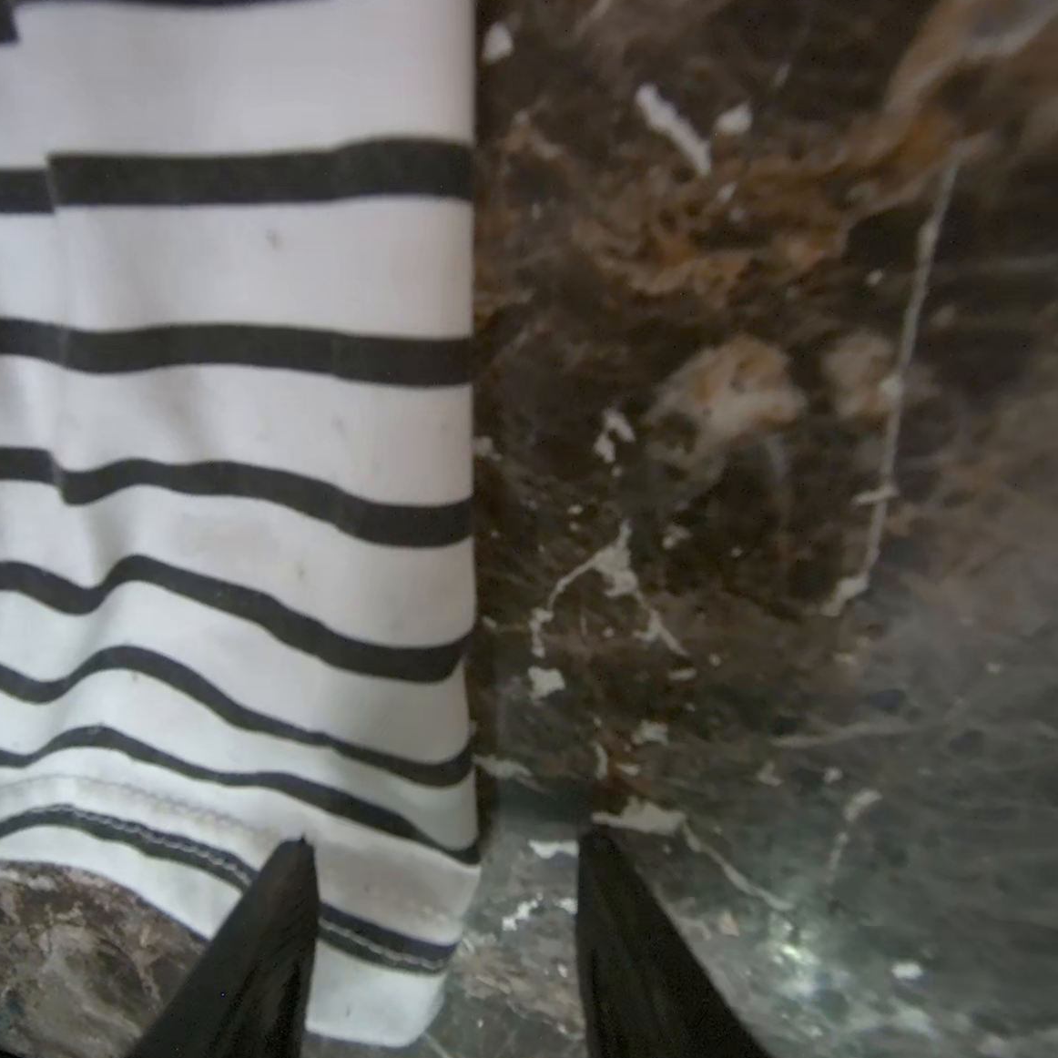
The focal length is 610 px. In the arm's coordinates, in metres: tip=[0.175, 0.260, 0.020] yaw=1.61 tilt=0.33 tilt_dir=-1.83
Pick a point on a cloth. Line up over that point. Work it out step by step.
Cloth: pixel (25, 258)
Spot straight below the gripper: (455, 852)
Gap right in the image ≈ -0.062 m
Gap up in the image ≈ 0.082 m
Image right, in the arm's axes = (cos(yaw), sin(yaw)) = (cos(1.61), sin(1.61)) = (-0.039, 0.999)
Image up, in the arm's axes = (-sin(yaw), cos(yaw)) = (-0.999, -0.039)
Move = gap right × image right + gap up × image up = -0.062 × (-0.039, 0.999) + 0.082 × (-0.999, -0.039) = (-0.080, -0.065) m
Goal = tip + move = (0.175, 0.260) + (-0.080, -0.065) = (0.095, 0.195) m
Distance to move = √((-0.080)² + (-0.065)²) = 0.103 m
Already lined up (within 0.02 m)? 0.103 ≥ 0.02, so no
